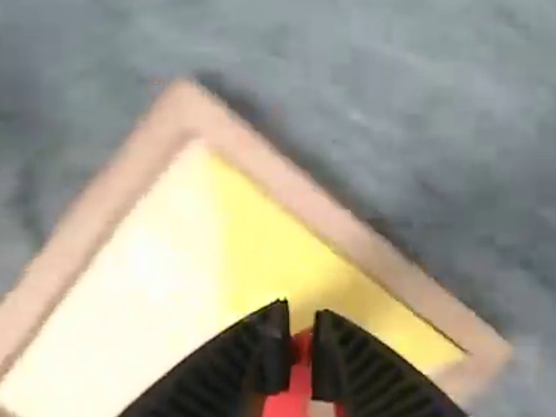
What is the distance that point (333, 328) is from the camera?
4.75 inches

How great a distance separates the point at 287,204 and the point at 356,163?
23 millimetres

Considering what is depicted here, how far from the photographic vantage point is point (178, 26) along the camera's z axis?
15.8 centimetres

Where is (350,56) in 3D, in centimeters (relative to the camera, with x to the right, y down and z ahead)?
(1.9, -4.1, 15.6)

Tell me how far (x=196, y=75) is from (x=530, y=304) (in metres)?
0.115

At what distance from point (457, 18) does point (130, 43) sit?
0.282 feet

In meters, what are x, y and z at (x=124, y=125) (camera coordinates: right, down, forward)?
(-0.041, -0.022, 0.164)

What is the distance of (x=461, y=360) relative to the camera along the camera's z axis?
161 mm

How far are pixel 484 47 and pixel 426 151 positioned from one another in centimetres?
3.1

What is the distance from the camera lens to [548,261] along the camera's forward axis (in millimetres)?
161

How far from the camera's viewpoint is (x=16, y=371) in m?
0.176

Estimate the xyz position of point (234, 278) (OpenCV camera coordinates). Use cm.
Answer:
(-1.2, 2.0, 16.5)

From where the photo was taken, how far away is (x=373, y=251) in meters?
0.157

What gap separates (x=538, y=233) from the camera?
160mm

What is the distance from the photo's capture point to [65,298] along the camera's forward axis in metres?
0.171

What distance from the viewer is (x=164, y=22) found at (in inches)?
6.23

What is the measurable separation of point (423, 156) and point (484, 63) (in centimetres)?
2.9

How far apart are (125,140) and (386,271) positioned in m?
0.079
